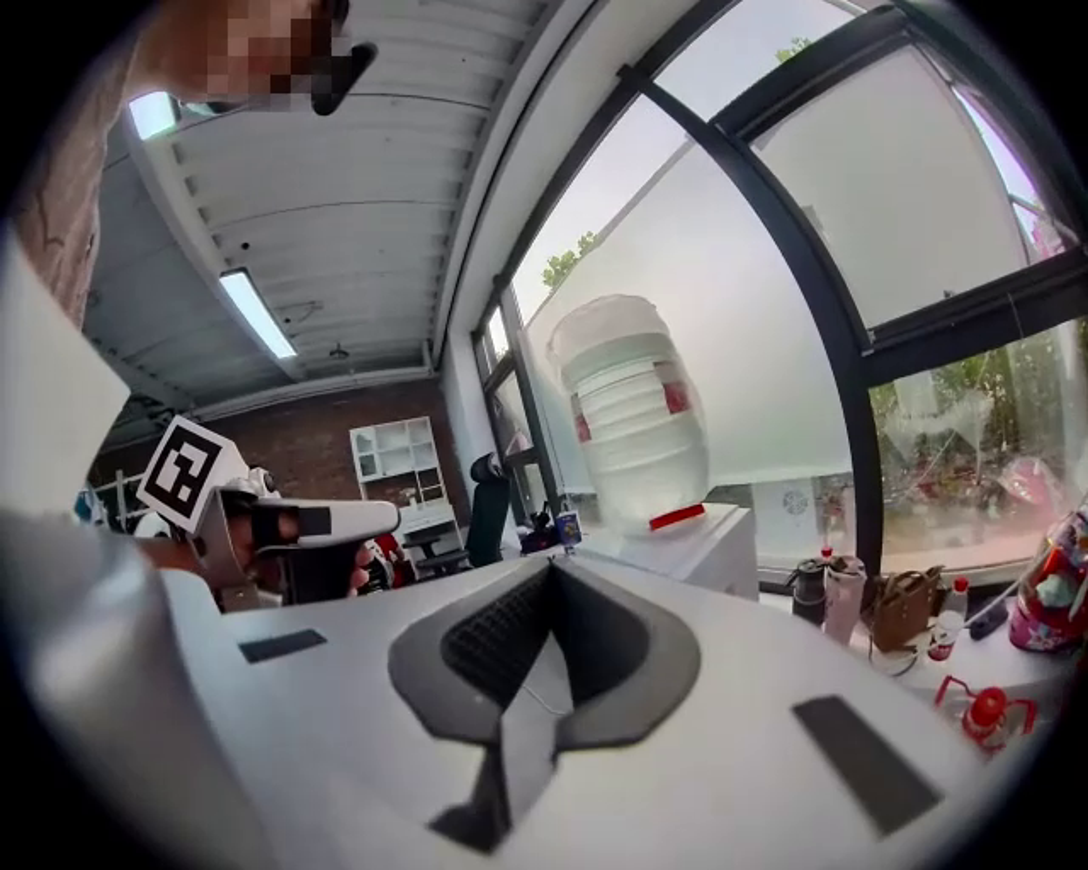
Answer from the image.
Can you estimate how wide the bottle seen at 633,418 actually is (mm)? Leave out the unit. 237
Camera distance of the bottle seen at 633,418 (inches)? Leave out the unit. 16.9
